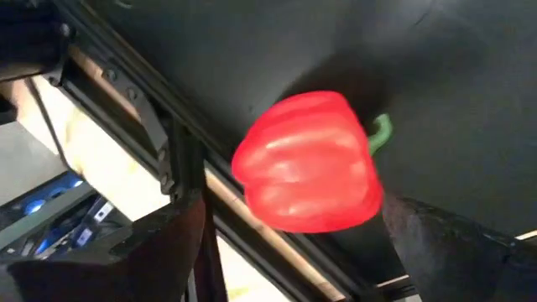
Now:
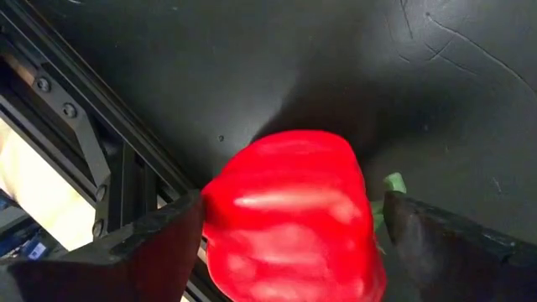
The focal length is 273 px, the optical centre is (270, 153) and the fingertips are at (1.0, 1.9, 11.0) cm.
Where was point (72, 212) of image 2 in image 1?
[132, 181]
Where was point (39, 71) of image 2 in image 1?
[107, 64]
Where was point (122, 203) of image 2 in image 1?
[179, 164]
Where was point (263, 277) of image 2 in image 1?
[288, 194]
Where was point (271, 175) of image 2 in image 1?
[284, 127]
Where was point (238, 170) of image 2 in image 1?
[260, 129]
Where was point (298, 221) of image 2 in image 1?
[308, 151]
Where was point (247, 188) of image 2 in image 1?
[267, 139]
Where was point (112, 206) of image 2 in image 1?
[173, 165]
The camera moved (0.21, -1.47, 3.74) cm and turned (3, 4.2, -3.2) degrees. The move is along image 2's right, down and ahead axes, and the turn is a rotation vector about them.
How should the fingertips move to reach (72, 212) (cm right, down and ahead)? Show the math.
In image 1: (132, 181)
Lens distortion: small
Without the rotation = (132, 181) rotated by (-3, -4.2, 3.2) degrees = (103, 188)
Disparity in x = 103 - 72 = 31 px
Pixels from centre = 103 - 270 = -167 px
Depth = (focal length · move right - pixels from centre · move ahead) / disparity = (273 · 0.21 - (-167) · 3.74) / 31 = (57.33 - (-624.58)) / 31 = 681.91 / 31 = 22.0 cm
Right of the camera ≈ -16.2 cm
Down from the camera ≈ 4.8 cm
Offset = (right, down, depth) - fingertips = (-16.2, 4.8, 22.0) - (1.0, 1.9, 11.0) = (-17.2, 2.9, 11.0) cm
Would the fingertips close on that exact spot? no
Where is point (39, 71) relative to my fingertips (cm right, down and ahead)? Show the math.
In image 1: (107, 64)
Lens distortion: small
Without the rotation = (107, 64) rotated by (-3, -4.2, 3.2) degrees = (87, 66)
Disparity in x = 87 - 39 = 48 px
Pixels from centre = 87 - 270 = -183 px
Depth = (focal length · move right - pixels from centre · move ahead) / disparity = (273 · 0.21 - (-183) · 3.74) / 48 = (57.33 - (-684.42)) / 48 = 741.75 / 48 = 15.5 cm
Right of the camera ≈ -13.4 cm
Down from the camera ≈ -4.7 cm
Offset = (right, down, depth) - fingertips = (-13.4, -4.7, 15.5) - (1.0, 1.9, 11.0) = (-14.4, -6.6, 4.5) cm
Would the fingertips close on that exact spot? no
